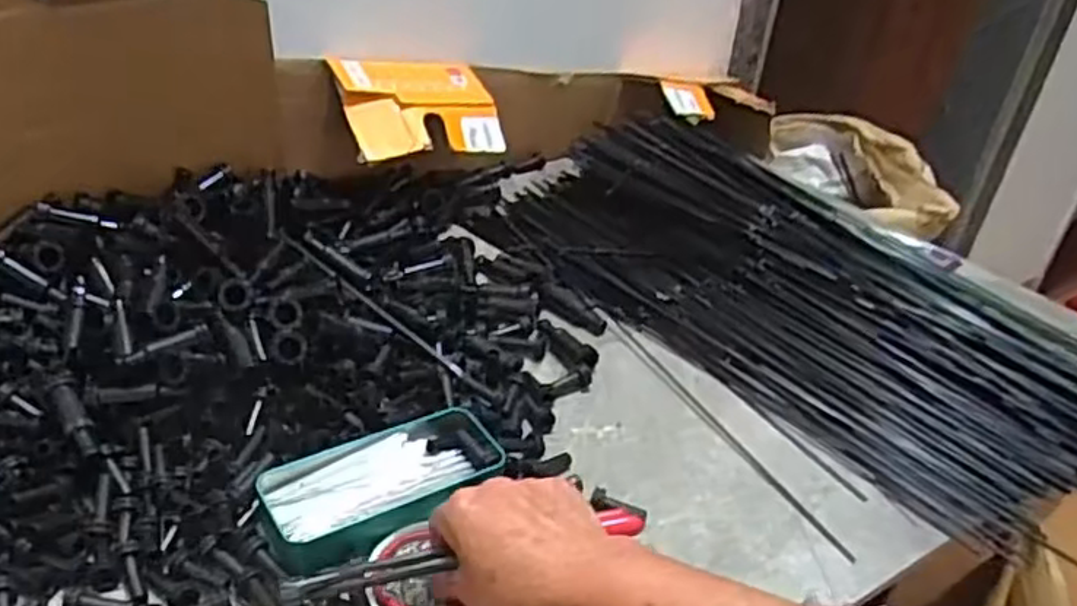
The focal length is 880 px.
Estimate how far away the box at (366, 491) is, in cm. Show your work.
Edge pixels: (262, 532), (503, 449)
Actual size ≈ 16.2 cm
Size in the image = √((503 − 262)² + (532 − 449)²) = 255 px
Depth = focal length × actual size / size in the image = 880 × 16.2 / 255 = 55.9 cm
